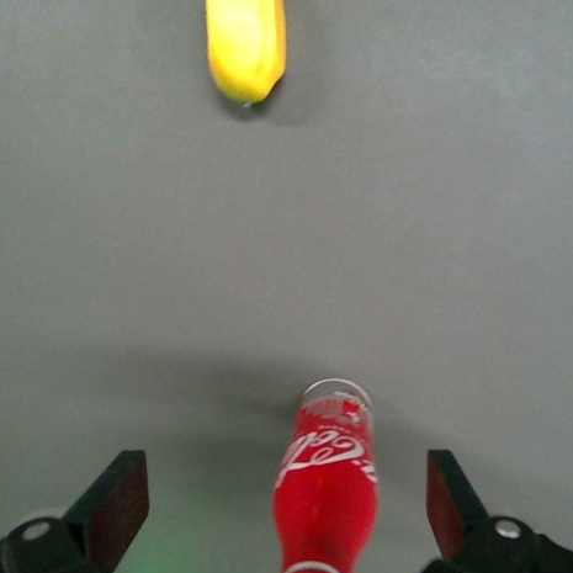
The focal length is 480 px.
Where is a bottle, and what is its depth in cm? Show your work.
Pixel: (327, 488)
Opposite edges: (275, 485), (377, 485)
Apparent size = 377 - 275 = 102 px
Actual size ~ 4.4 cm
Distance = focal length * actual size / apparent size = 480 * 4.4 / 102 = 20.7 cm
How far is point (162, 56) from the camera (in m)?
0.298
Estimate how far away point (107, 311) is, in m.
0.332
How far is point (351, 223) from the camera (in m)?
0.309
